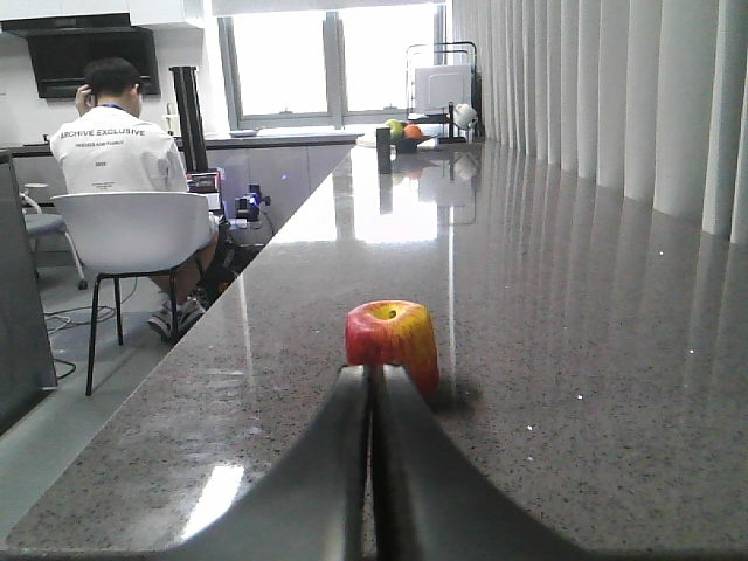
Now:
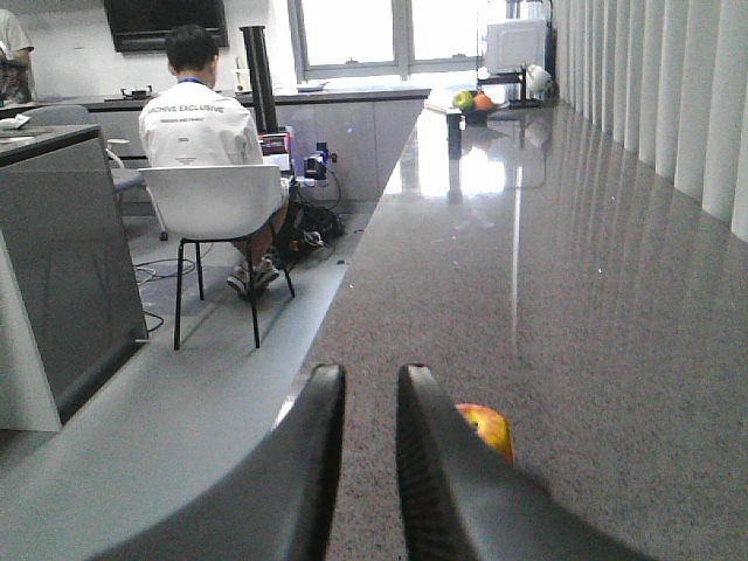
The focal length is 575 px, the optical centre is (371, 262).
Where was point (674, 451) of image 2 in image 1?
[616, 362]
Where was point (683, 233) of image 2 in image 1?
[608, 213]
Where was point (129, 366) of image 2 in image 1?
[32, 414]
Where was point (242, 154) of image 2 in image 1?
[165, 180]
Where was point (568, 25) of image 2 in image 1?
[491, 66]
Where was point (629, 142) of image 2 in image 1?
[552, 157]
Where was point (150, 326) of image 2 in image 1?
[59, 373]
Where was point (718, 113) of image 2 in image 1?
[633, 99]
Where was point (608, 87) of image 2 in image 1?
[530, 112]
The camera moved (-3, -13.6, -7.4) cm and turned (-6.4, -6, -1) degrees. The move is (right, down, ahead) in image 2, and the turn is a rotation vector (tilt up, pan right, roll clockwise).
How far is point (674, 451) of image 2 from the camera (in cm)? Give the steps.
Same point in image 1: (616, 362)
Lens distortion: small
Corrected for the turn = (616, 362) rotated by (6.4, 6, 1) degrees = (685, 305)
Disparity in y = 305 - 451 = -146 px
Pixels from centre = 305 - 262 = 43 px
Depth = (focal length * move down - pixels from centre * move ahead) / disparity = (575 * (-13.6) - 43 * (-7.4)) / (-146) = (-7820 - (-318.2)) / (-146) = -7501.8 / (-146) = 51.4 cm
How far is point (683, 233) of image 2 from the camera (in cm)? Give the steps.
Same point in image 1: (608, 213)
Lens distortion: small
Corrected for the turn = (608, 213) rotated by (6.4, 6, 1) degrees = (688, 148)
Disparity in y = 148 - 233 = -85 px
Pixels from centre = 148 - 262 = -114 px
Depth = (focal length * move down - pixels from centre * move ahead) / disparity = (575 * (-13.6) - (-114) * (-7.4)) / (-85) = (-7820 - 843.6) / (-85) = -8663.6 / (-85) = 101.9 cm
